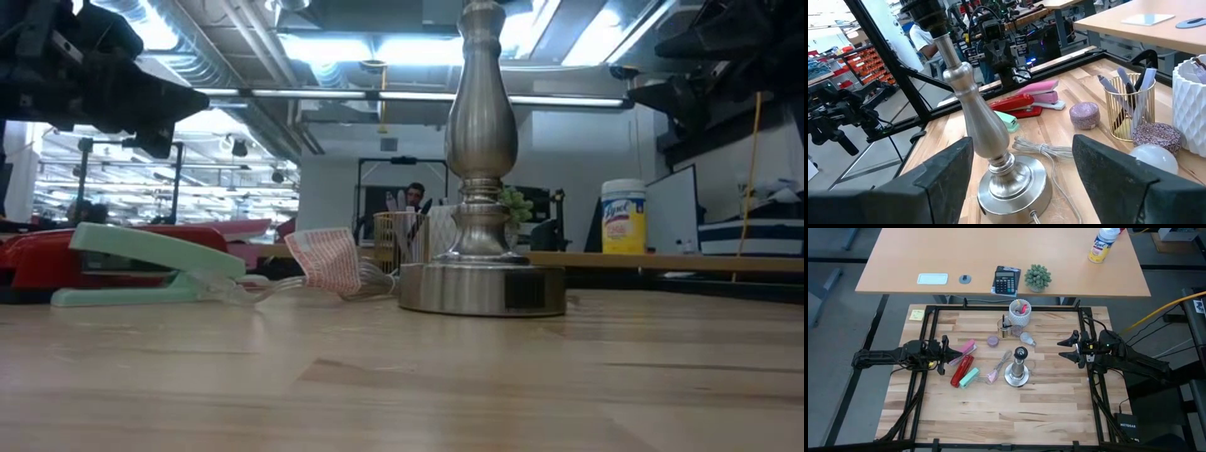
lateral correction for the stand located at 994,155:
left
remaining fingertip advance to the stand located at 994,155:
0.15 m
